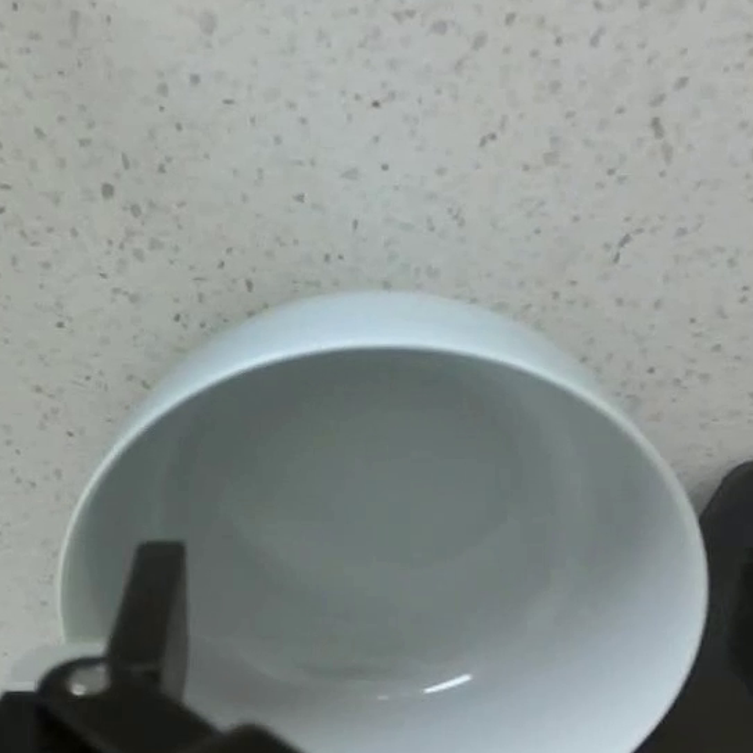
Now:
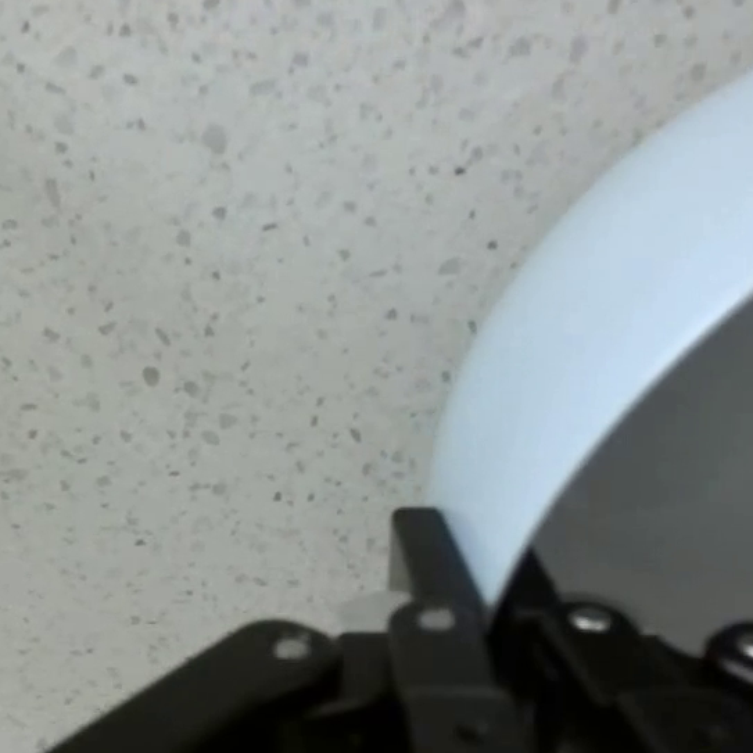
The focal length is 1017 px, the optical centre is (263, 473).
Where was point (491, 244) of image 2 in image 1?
[384, 166]
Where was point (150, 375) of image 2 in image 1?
[107, 189]
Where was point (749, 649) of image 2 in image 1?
on the gripper
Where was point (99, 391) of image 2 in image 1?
[63, 191]
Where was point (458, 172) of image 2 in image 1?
[374, 104]
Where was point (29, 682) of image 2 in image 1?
out of view
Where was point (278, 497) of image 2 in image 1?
[177, 317]
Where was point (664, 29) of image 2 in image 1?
[539, 47]
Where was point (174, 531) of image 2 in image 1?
[89, 323]
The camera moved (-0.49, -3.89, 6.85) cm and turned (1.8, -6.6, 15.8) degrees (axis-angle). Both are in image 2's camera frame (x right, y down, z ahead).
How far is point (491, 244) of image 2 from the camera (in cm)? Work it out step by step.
Same point in image 1: (384, 166)
Lens distortion: small
With the camera's turn undone = (384, 166) rotated by (-1.8, 6.6, -15.8) degrees = (416, 158)
Parallax in y = 158 - 244 = -86 px
Pixels from centre = 158 - 473 = -315 px
Depth = (focal length * move down - pixels from centre * move ahead) / parallax = (1017 * (-3.89) - (-315) * 6.85) / (-86) = (-3956.13 - (-2157.75)) / (-86) = -1798.38 / (-86) = 20.9 cm
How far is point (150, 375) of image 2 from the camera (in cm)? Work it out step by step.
Same point in image 1: (107, 189)
Lens distortion: small
With the camera's turn undone = (107, 189) rotated by (-1.8, 6.6, -15.8) degrees = (159, 263)
Parallax in y = 263 - 375 = -112 px
Pixels from centre = 263 - 473 = -210 px
Depth = (focal length * move down - pixels from centre * move ahead) / parallax = (1017 * (-3.89) - (-210) * 6.85) / (-112) = (-3956.13 - (-1438.5)) / (-112) = -2517.63 / (-112) = 22.5 cm
